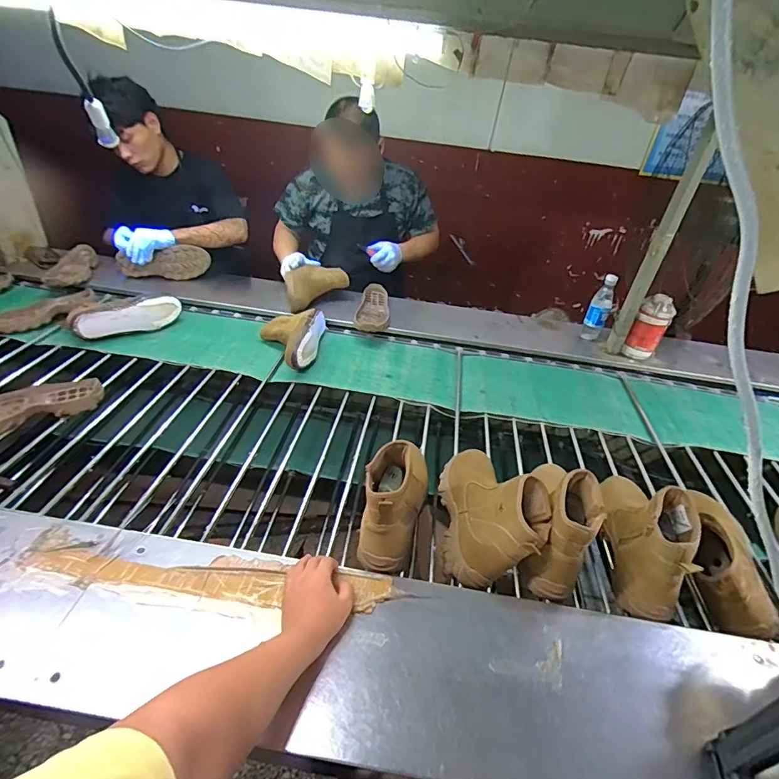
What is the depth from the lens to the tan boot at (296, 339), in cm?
124.8
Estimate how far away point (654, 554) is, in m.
0.71
